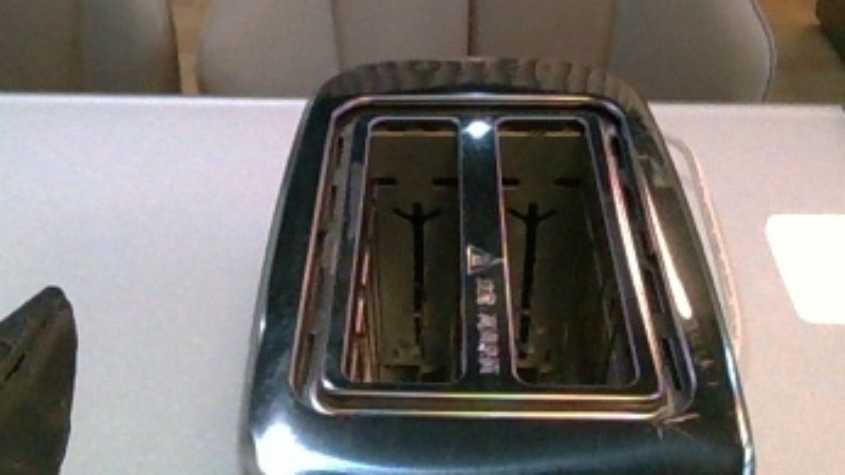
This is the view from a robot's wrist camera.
<question>Please give the horizontal and the vertical move that line up the jaws with the toaster at (497, 429).</question>
<answer>2.2 cm right / 14.8 cm down</answer>
<question>Estimate the camera's range to the toaster at (497, 429).</question>
<answer>around 27.7 cm</answer>
